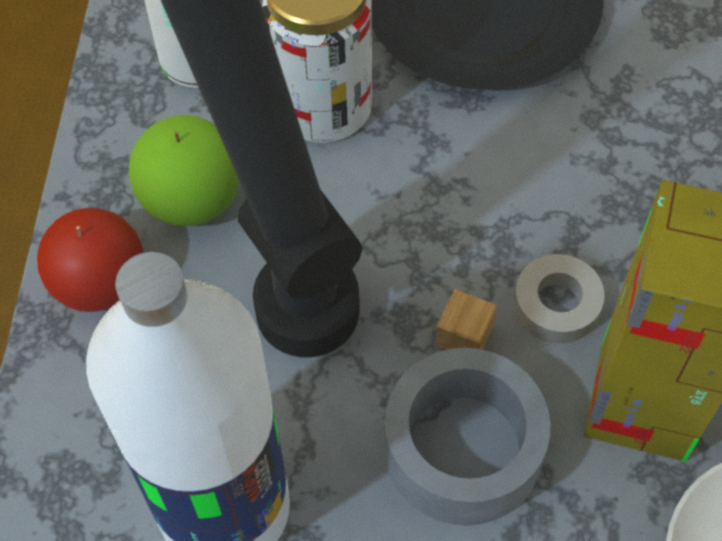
I'm trying to tell which is farther from the camera, the block at (465, 322) or the box at (665, 331).
The block
how much deeper in the frame is pixel (189, 266) than pixel (692, 278)
25.2cm
Estimate the camera's range to pixel (325, 136).
95.5cm
What distance is there between the block at (465, 322) and the box at (665, 331)?
19.0cm
Would you say pixel (482, 9) lies more than 200cm from where the camera is?
No
Pixel (194, 325) — depth?
57.9cm
